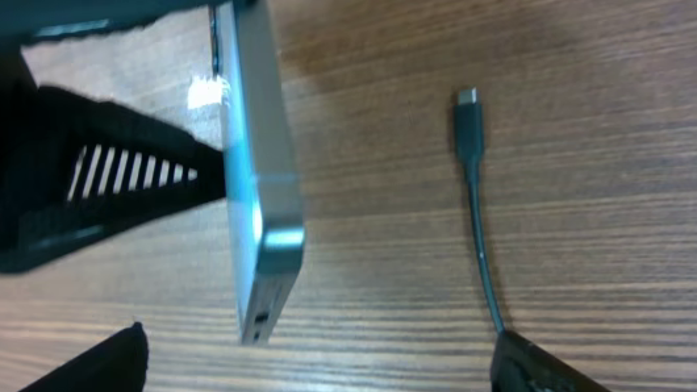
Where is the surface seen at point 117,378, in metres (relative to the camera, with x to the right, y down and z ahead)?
(-0.044, 0.035, 0.079)

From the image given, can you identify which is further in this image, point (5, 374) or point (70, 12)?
point (5, 374)

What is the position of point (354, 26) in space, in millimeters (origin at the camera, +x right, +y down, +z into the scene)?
(3, -84, 213)

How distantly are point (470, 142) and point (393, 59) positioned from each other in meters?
0.06

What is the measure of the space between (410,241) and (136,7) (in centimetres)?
16.0

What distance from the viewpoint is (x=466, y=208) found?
198 millimetres

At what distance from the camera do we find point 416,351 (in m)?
0.21

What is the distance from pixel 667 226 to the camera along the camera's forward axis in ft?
0.57

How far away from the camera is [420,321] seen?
20.8 centimetres

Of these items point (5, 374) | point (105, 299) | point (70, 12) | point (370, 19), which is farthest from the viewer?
point (5, 374)

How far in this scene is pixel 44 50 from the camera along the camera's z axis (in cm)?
29.3

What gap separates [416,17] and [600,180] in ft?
0.35

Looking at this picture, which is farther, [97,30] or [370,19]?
[370,19]

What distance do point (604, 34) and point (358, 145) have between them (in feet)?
0.37

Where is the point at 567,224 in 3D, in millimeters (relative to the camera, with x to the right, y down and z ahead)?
(92, 12, 185)

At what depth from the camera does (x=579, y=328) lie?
7.30 inches

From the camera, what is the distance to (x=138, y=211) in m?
0.13

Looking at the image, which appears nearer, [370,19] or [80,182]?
[80,182]

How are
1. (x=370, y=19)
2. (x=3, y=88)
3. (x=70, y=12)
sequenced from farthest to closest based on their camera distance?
(x=370, y=19) → (x=3, y=88) → (x=70, y=12)

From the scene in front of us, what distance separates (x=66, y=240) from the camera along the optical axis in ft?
0.40

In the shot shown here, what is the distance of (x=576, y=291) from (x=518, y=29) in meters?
0.11

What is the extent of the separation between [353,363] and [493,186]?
11.3cm

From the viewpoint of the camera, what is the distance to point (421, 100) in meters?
0.20
